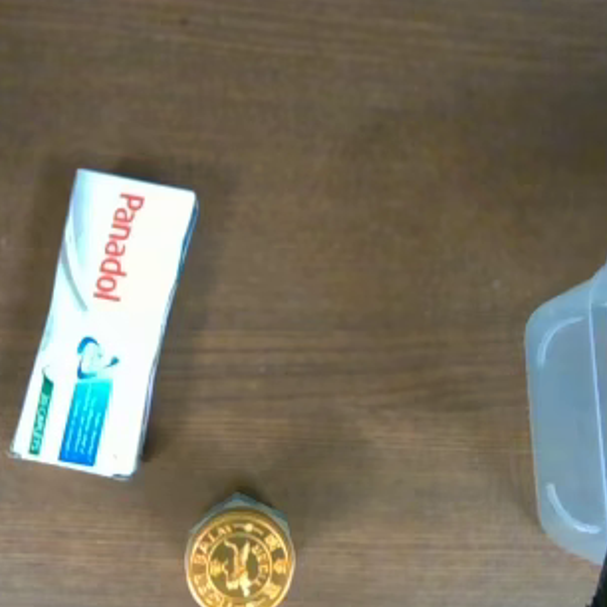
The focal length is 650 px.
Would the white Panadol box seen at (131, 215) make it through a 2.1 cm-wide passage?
No.

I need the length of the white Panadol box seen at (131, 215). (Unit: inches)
4.7 in.

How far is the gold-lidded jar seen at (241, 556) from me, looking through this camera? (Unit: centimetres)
22.9 cm.

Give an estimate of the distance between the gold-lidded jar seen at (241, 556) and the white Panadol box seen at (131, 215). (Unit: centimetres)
14.4 cm.

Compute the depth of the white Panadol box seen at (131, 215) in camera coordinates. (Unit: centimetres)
26.8 cm.

